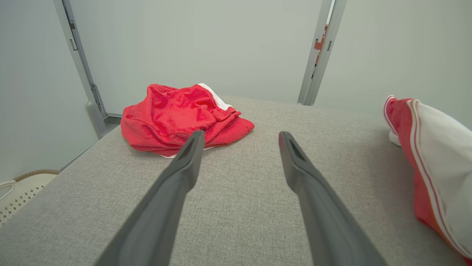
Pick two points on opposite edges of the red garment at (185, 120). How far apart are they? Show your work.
True size ≈ 20.8 cm
Endpoints: (121, 120), (249, 121)
Apparent size = √((249 - 121)² + (121 - 120)²) = 128 px
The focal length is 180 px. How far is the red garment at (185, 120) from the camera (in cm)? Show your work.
Distance from the camera = focal length × true size / apparent size = 180 × 20.8 / 128 = 29.2 cm
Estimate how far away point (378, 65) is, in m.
0.661
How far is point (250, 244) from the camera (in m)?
0.180
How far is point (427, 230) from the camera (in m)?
0.191
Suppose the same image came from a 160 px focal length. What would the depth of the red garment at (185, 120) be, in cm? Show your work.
Distance from the camera = focal length × true size / apparent size = 160 × 20.8 / 128 = 26.0 cm
